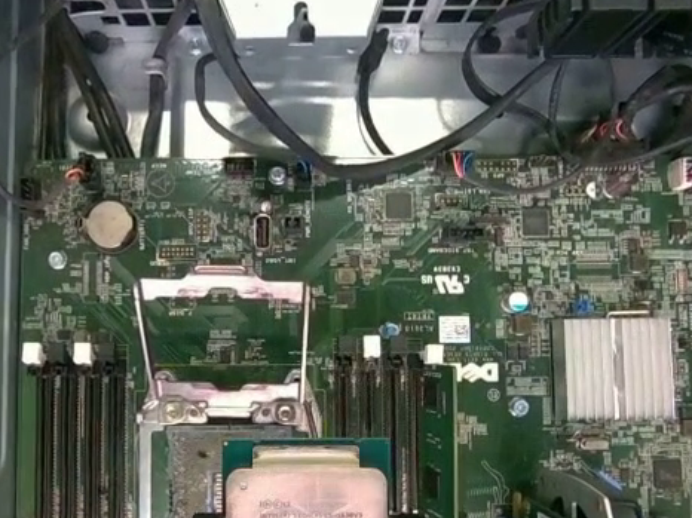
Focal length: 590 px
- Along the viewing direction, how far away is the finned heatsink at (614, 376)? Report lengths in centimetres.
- approximately 23.5 cm
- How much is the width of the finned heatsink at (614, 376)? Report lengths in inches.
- approximately 1.8 in
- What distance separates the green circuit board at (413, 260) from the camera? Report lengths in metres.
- approximately 0.250 m
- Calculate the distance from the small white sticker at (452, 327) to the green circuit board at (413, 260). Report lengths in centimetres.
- approximately 3.2 cm
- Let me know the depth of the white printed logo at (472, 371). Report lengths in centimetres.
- approximately 24.6 cm
